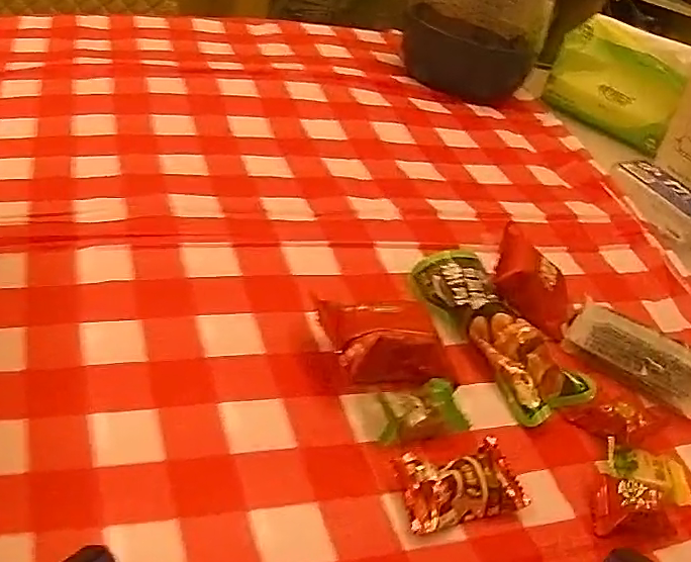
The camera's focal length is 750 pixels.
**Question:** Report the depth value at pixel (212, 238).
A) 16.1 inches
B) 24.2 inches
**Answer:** A

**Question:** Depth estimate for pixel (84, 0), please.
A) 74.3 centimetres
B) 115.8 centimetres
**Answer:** B

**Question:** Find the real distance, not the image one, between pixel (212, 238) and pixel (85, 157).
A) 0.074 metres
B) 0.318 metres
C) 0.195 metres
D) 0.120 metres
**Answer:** D

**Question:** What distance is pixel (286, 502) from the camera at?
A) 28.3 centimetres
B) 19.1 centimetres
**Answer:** A

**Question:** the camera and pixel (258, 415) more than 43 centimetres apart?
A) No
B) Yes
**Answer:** A

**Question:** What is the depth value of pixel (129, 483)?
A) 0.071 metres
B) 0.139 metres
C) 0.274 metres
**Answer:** C

